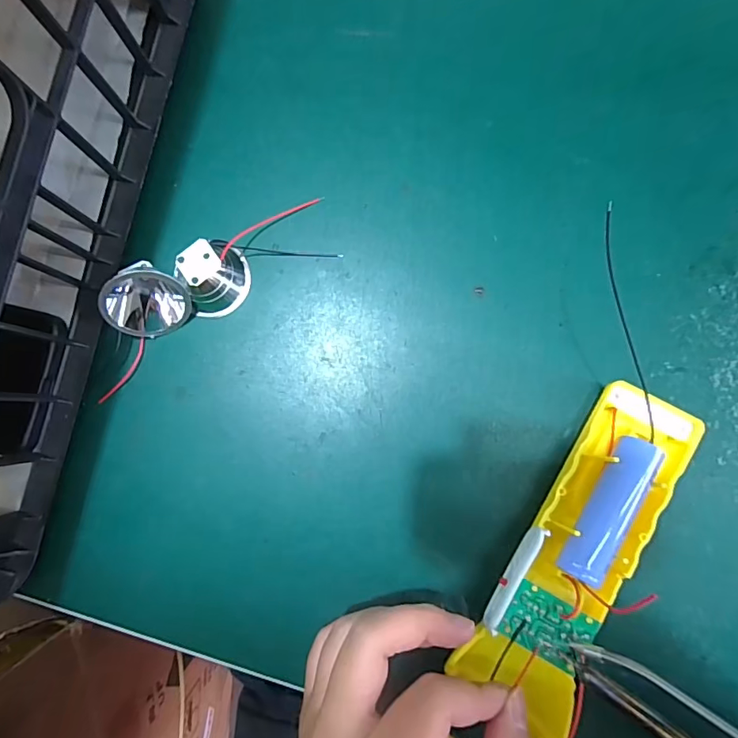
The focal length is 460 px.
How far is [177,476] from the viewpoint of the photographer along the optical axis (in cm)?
25.3

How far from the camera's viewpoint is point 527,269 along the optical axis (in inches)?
9.88

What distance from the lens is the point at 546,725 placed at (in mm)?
213

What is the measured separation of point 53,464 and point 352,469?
0.164m

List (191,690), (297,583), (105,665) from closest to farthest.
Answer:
(297,583)
(105,665)
(191,690)

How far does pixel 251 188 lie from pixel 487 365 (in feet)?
0.540

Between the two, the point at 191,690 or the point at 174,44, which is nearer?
the point at 174,44

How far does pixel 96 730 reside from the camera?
42.5cm

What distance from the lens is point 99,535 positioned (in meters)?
0.244

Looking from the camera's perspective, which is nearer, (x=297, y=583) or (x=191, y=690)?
(x=297, y=583)

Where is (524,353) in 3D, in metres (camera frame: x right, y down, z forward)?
(0.079, -0.008, 0.248)

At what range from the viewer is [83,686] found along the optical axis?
16.64 inches

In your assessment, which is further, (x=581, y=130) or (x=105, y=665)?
(x=105, y=665)

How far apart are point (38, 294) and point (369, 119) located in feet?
0.698

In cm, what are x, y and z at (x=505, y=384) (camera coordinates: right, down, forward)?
(6.9, 0.8, 24.7)

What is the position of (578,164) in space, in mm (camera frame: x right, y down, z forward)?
(108, -107, 255)

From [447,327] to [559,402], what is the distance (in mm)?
67

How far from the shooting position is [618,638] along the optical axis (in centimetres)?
23.1

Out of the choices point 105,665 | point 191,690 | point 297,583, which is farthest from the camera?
point 191,690

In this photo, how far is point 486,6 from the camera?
264mm

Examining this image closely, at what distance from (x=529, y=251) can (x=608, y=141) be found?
0.228 feet

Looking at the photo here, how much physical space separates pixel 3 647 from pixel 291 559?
1.142ft

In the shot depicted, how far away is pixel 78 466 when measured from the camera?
0.245 m
